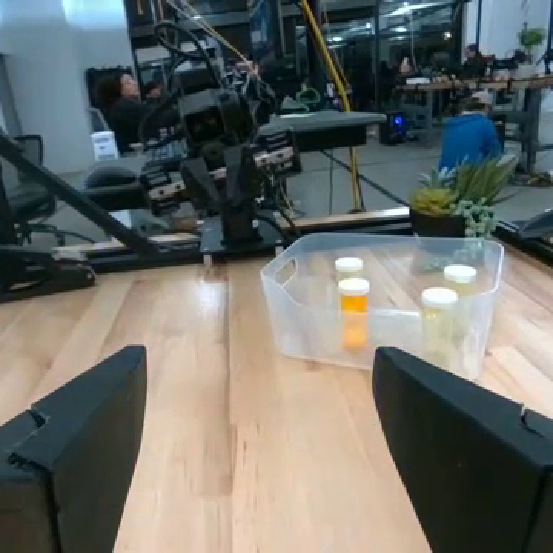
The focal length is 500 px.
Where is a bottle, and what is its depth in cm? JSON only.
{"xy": [354, 286], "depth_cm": 44.4}
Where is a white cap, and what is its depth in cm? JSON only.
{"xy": [435, 297], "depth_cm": 40.4}
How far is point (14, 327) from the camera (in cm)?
60.0
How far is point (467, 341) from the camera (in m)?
0.386
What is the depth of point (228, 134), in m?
0.560
